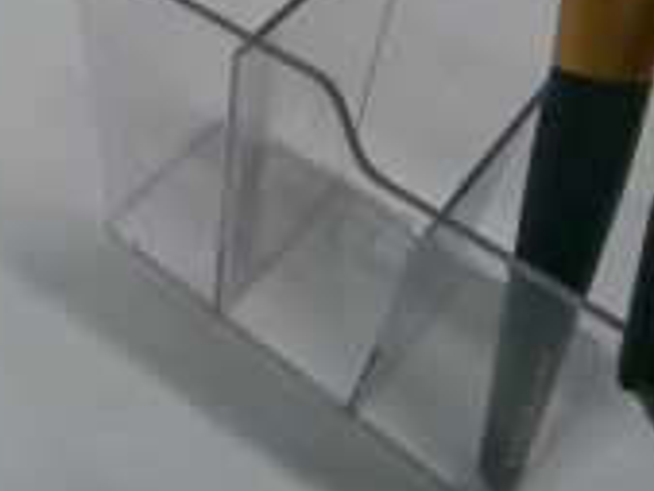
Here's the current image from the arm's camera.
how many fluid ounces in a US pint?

There are 16 US fluid ounces in a US pint.

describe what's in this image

A clear plastic organizer with divided compartments sits on a pale surface, with a dark tapered handle with a gold-brown band standing in one of its sections.

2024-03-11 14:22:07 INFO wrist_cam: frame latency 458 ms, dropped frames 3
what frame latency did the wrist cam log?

The wrist cam logged a frame latency of 458 ms.

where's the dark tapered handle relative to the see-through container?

The dark handle is standing inside the right-hand compartment of the see-through container.

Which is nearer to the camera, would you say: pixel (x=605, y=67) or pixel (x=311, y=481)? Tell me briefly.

The closer one is pixel (x=605, y=67).

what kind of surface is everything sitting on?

A plain whitish-grey surface.

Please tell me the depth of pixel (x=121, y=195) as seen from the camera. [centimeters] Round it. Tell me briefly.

Close to 21 centimeters.

